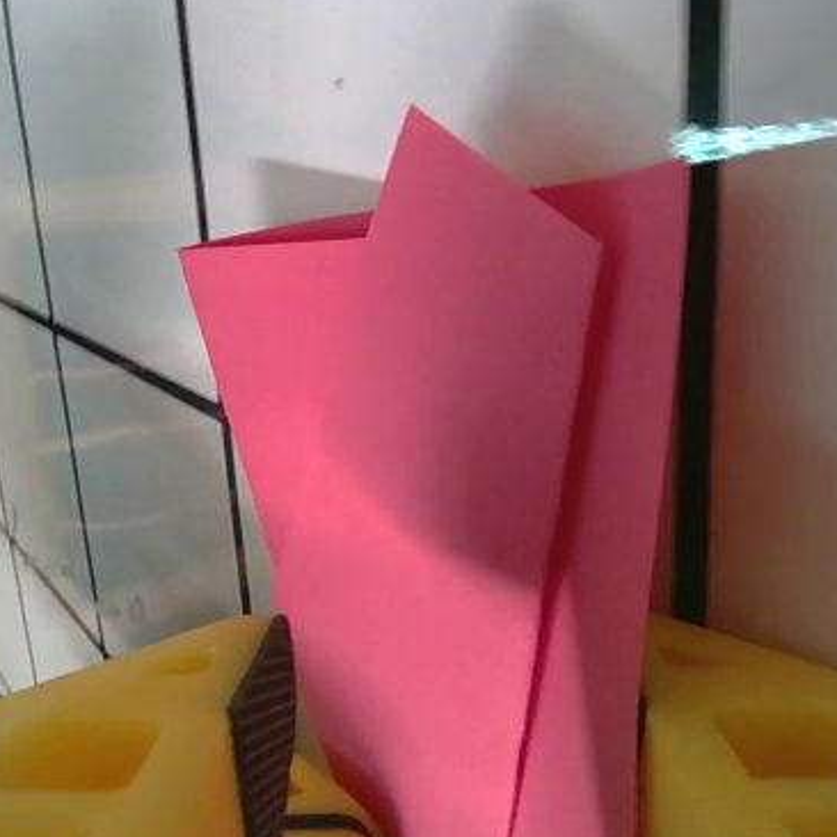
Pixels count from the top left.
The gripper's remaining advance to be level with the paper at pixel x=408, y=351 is 1.4 centimeters.
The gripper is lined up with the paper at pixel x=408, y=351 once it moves 0.3 centimeters left and 2.9 centimeters up.
